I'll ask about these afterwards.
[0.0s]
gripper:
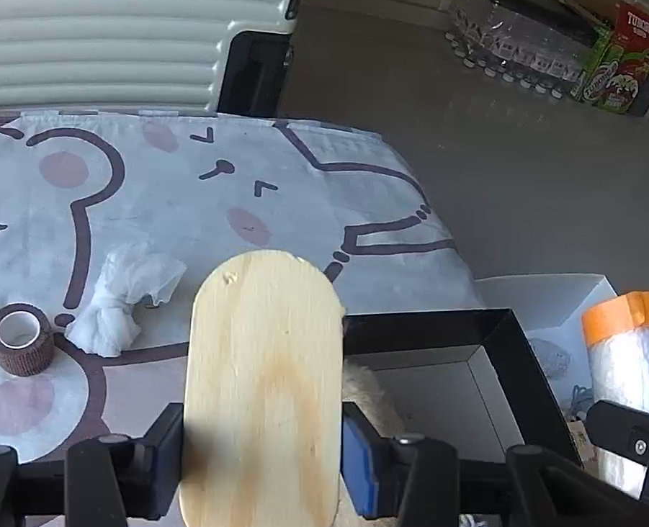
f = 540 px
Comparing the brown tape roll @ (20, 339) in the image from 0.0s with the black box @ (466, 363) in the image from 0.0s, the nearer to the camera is the brown tape roll.
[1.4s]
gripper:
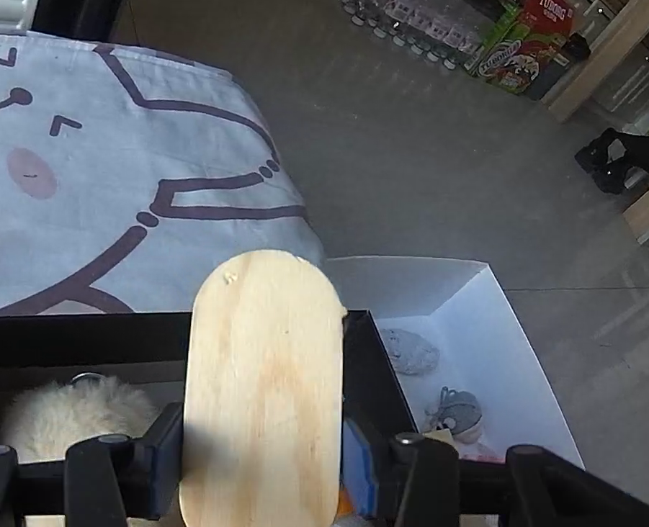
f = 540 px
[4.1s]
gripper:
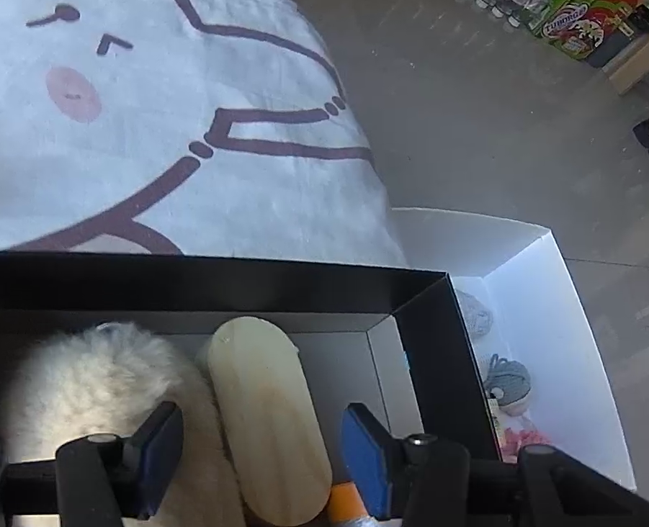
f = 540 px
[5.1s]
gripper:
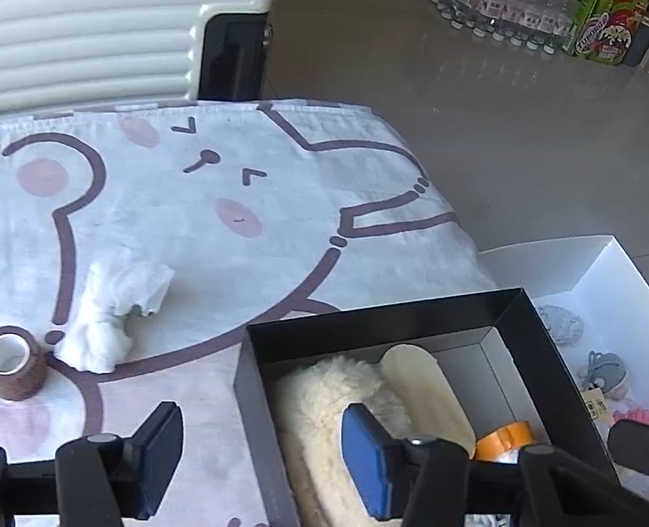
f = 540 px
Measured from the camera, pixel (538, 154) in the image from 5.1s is 38.8 inches away.
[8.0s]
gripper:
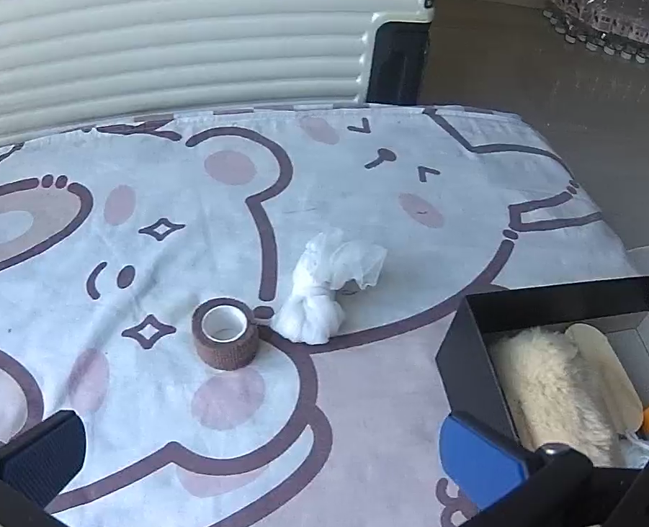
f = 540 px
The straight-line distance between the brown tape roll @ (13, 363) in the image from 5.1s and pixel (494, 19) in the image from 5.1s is 54.3 inches.
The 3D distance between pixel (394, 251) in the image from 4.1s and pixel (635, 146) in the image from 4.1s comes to 56.5 inches.
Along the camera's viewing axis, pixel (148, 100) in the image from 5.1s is 20.0 inches out.
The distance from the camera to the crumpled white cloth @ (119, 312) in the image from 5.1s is 12.5 inches.
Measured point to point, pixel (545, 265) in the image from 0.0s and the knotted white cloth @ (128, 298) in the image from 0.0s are 28.9 inches apart.
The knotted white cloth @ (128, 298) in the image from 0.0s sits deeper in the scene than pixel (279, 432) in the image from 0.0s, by 7.8 inches.
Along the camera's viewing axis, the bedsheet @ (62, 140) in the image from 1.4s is 13.3 inches out.
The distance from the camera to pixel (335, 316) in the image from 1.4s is 5.9 inches.
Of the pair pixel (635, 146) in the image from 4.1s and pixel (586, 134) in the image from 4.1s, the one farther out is pixel (635, 146) in the image from 4.1s.
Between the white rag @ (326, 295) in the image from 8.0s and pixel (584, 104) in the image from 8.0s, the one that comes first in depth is the white rag @ (326, 295) in the image from 8.0s.
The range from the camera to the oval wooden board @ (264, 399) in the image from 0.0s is 5.5 inches.
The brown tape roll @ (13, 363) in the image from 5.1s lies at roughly 11.6 inches from the camera.
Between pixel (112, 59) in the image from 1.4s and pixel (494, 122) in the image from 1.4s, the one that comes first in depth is pixel (112, 59) in the image from 1.4s.
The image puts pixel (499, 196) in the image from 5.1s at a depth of 33.6 inches.
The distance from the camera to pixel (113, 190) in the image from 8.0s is 18.0 inches.
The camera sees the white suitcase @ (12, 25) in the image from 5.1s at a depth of 15.1 inches.
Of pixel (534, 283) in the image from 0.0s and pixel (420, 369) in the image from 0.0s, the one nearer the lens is pixel (420, 369) in the image from 0.0s.
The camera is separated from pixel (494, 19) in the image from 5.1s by 50.3 inches.
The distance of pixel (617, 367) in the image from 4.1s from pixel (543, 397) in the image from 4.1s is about 12.0 inches.
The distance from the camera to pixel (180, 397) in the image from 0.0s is 13.2 inches.
